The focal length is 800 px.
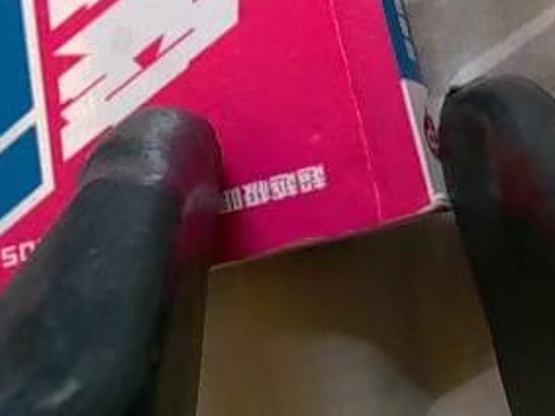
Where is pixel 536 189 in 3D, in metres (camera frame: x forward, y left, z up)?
(0.084, -0.028, 0.002)

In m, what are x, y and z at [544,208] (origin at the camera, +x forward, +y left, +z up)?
(0.081, -0.028, 0.000)

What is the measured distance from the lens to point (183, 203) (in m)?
0.089

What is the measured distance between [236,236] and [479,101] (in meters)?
0.035

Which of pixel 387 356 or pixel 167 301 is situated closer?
pixel 167 301

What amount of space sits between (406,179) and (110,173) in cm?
3.4

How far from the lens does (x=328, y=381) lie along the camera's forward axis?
0.352ft

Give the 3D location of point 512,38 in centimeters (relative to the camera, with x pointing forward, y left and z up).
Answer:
(9.6, -3.0, 2.2)

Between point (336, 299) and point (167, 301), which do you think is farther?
point (336, 299)

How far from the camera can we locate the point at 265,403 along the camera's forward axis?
0.364ft

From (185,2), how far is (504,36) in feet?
0.139

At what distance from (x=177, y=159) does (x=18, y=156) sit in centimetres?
3.1

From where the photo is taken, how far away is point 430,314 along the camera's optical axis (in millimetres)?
104

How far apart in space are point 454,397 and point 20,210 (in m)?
0.064

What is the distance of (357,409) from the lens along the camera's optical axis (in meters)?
0.107

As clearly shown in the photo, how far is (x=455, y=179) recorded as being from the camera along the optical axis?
0.313ft

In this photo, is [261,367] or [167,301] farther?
[261,367]

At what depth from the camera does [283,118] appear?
97 millimetres

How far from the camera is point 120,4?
10.8cm

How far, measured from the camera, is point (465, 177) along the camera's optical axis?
96 mm
